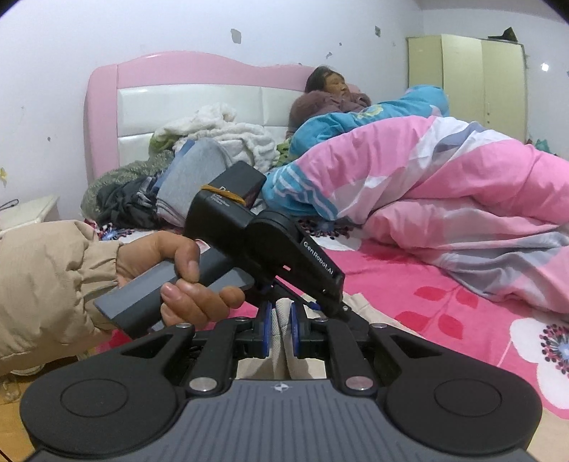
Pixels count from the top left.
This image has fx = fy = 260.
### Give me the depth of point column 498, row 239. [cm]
35.3 centimeters

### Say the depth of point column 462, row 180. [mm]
377 millimeters

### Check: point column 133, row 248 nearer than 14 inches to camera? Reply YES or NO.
YES

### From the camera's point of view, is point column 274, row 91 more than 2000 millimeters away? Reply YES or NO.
NO

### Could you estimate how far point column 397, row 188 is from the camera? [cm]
45.3 centimeters

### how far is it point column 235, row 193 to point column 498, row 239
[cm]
43.7 centimeters

